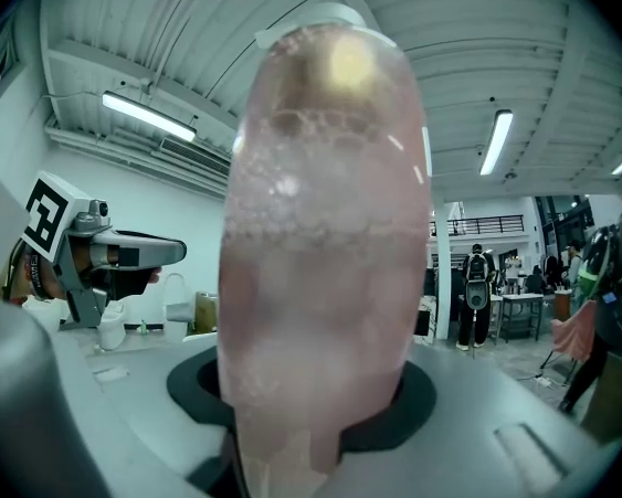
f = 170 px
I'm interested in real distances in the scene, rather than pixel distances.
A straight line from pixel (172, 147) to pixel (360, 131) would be 8.9 feet long.
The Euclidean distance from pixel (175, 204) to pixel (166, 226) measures 1.3 feet.
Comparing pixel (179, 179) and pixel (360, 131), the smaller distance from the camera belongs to pixel (360, 131).
